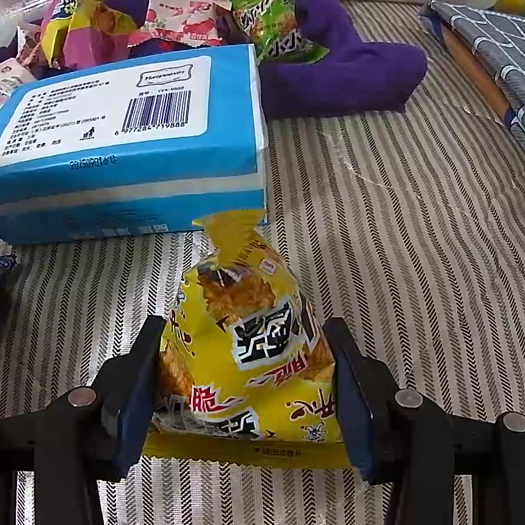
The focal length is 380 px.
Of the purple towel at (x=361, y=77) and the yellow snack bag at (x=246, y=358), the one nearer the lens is the yellow snack bag.
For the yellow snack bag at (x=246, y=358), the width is 5 cm.
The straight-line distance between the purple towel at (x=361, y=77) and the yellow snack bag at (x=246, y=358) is 19 cm.
